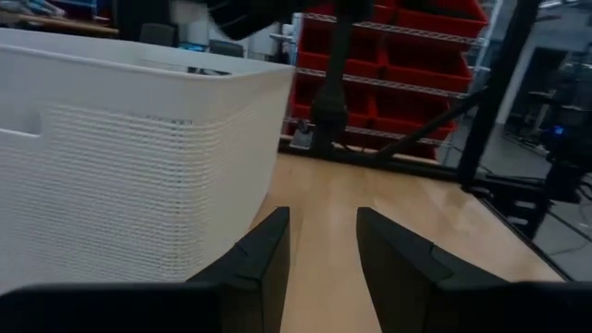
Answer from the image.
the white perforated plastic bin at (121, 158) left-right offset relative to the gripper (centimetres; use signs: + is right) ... -12.6
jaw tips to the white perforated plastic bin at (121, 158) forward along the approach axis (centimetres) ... 8.9
